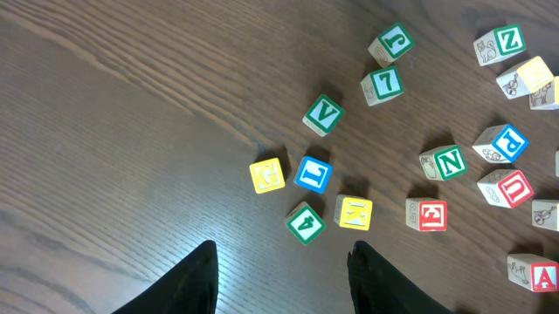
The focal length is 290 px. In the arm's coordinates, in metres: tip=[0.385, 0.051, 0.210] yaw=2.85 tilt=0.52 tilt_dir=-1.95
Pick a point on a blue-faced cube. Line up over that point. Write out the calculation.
Blue-faced cube: at (315, 170)
Where the gripper would land: (270, 199)
Gap right in the image: about 0.044 m
Gap up in the image: about 0.033 m
Image right, in the arm's axes = (cos(yaw), sin(yaw)) = (cos(2.85), sin(2.85)) = (-0.958, 0.287)
Image up, in the arm's axes = (-sin(yaw), cos(yaw)) = (-0.287, -0.958)
Move = gap right * image right + gap up * image up = 0.044 * (-0.958, 0.287) + 0.033 * (-0.287, -0.958) = (-0.052, -0.019) m
Target = tip + move = (0.385, 0.051) + (-0.052, -0.019) = (0.333, 0.032) m
Distance to move = sqrt((-0.052)^2 + (-0.019)^2) = 0.055 m
Lined up to begin with (within 0.02 m)? 0.055 >= 0.02, so no
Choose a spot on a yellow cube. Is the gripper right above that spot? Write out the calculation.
Yellow cube: at (268, 181)
Where the gripper would land: (270, 199)
Gap right in the image: about -0.002 m
Gap up in the image: about 0.021 m
Image right, in the arm's axes = (cos(yaw), sin(yaw)) = (cos(2.85), sin(2.85)) = (-0.958, 0.287)
Image up, in the arm's axes = (-sin(yaw), cos(yaw)) = (-0.287, -0.958)
Move = gap right * image right + gap up * image up = -0.002 * (-0.958, 0.287) + 0.021 * (-0.287, -0.958) = (-0.004, -0.021) m
Target = tip + move = (0.385, 0.051) + (-0.004, -0.021) = (0.381, 0.030) m
Distance to move = sqrt((-0.004)^2 + (-0.021)^2) = 0.021 m
Lined up (within 0.02 m)? 0.021 >= 0.02, so no
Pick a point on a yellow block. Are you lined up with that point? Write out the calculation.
Yellow block: at (534, 73)
Where the gripper would land: (270, 199)
Gap right in the image: about 0.273 m
Gap up in the image: about 0.136 m
Image right, in the arm's axes = (cos(yaw), sin(yaw)) = (cos(2.85), sin(2.85)) = (-0.958, 0.287)
Image up, in the arm's axes = (-sin(yaw), cos(yaw)) = (-0.287, -0.958)
Move = gap right * image right + gap up * image up = 0.273 * (-0.958, 0.287) + 0.136 * (-0.287, -0.958) = (-0.301, -0.052) m
Target = tip + move = (0.385, 0.051) + (-0.301, -0.052) = (0.084, -0.001) m
Distance to move = sqrt((-0.301)^2 + (-0.052)^2) = 0.305 m
Lined up (within 0.02 m)? 0.305 >= 0.02, so no
